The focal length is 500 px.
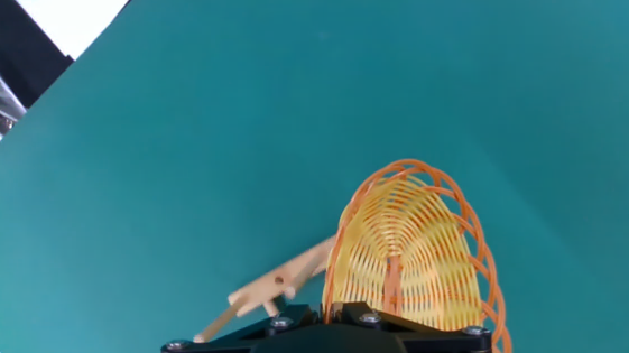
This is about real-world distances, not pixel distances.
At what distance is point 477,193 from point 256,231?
0.694 ft

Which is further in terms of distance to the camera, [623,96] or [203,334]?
[203,334]

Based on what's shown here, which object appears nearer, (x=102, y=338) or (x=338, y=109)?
(x=338, y=109)

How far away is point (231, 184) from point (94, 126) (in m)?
0.158

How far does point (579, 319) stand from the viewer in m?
0.431

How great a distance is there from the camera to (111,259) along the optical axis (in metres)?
0.541

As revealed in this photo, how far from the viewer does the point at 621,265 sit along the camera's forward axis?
417 millimetres

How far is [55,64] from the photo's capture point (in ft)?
1.746

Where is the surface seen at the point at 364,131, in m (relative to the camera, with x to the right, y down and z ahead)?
(0.046, -0.041, 0.459)

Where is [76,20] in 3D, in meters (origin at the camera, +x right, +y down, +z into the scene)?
(-0.238, -0.156, 0.520)

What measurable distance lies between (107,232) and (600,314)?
0.478 m

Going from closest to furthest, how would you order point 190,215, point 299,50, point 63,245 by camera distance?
1. point 299,50
2. point 190,215
3. point 63,245

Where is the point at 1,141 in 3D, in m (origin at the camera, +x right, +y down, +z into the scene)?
(-0.334, -0.037, 0.554)

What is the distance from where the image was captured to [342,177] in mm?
469

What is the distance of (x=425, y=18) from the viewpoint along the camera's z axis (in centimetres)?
43.4

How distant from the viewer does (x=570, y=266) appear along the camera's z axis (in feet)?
1.404

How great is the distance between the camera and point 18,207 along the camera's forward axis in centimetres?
56.0

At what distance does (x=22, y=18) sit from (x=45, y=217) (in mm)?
209

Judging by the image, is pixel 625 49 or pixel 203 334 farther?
pixel 203 334

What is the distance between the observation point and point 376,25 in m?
0.446

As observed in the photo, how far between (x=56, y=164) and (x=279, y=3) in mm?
290

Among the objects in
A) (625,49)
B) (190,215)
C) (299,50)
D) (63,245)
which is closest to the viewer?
(625,49)

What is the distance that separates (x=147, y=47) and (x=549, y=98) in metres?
0.374
